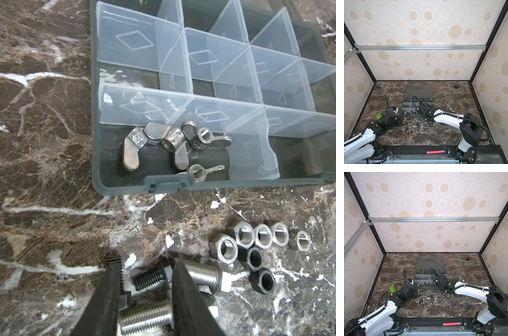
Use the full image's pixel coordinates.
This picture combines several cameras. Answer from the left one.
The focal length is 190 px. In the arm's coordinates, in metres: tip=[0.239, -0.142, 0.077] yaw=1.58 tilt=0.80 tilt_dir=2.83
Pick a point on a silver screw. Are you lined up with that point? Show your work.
Silver screw: pixel (145, 317)
Where the gripper would land if lowered vertically: (117, 256)
Offset right in the image ≈ 0.020 m
Offset up in the image ≈ -0.039 m
Image right, in the arm's axes = (cos(yaw), sin(yaw)) = (cos(1.58), sin(1.58)) = (-0.009, 1.000)
Image up, in the arm's axes = (-sin(yaw), cos(yaw)) = (-1.000, -0.009)
Move = offset right * image right + offset up * image up = 0.020 * (-0.009, 1.000) + (-0.039) * (-1.000, -0.009) = (0.039, 0.020) m
Goal = tip + move = (0.239, -0.142) + (0.039, 0.020) = (0.278, -0.122) m
Distance to move = sqrt(0.039^2 + 0.020^2) = 0.044 m
Lined up (within 0.02 m)? 0.044 >= 0.02, so no
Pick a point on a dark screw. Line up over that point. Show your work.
Dark screw: pixel (148, 279)
Where the gripper would land if lowered vertically: (117, 256)
Offset right in the image ≈ 0.023 m
Offset up in the image ≈ -0.016 m
Image right, in the arm's axes = (cos(yaw), sin(yaw)) = (cos(1.58), sin(1.58)) = (-0.009, 1.000)
Image up, in the arm's axes = (-sin(yaw), cos(yaw)) = (-1.000, -0.009)
Move = offset right * image right + offset up * image up = 0.023 * (-0.009, 1.000) + (-0.016) * (-1.000, -0.009) = (0.016, 0.023) m
Goal = tip + move = (0.239, -0.142) + (0.016, 0.023) = (0.255, -0.119) m
Distance to move = sqrt(0.016^2 + 0.023^2) = 0.028 m
Lined up before moving (within 0.02 m)? 0.028 >= 0.02, so no
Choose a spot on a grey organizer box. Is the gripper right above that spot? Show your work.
Grey organizer box: pixel (95, 122)
Where the gripper would land if lowered vertically: (117, 256)
Offset right in the image ≈ -0.027 m
Offset up in the image ≈ 0.087 m
Image right, in the arm's axes = (cos(yaw), sin(yaw)) = (cos(1.58), sin(1.58)) = (-0.009, 1.000)
Image up, in the arm's axes = (-sin(yaw), cos(yaw)) = (-1.000, -0.009)
Move = offset right * image right + offset up * image up = -0.027 * (-0.009, 1.000) + 0.087 * (-1.000, -0.009) = (-0.087, -0.028) m
Goal = tip + move = (0.239, -0.142) + (-0.087, -0.028) = (0.152, -0.170) m
Distance to move = sqrt((-0.087)^2 + (-0.028)^2) = 0.091 m
Lined up (within 0.02 m)? 0.091 >= 0.02, so no
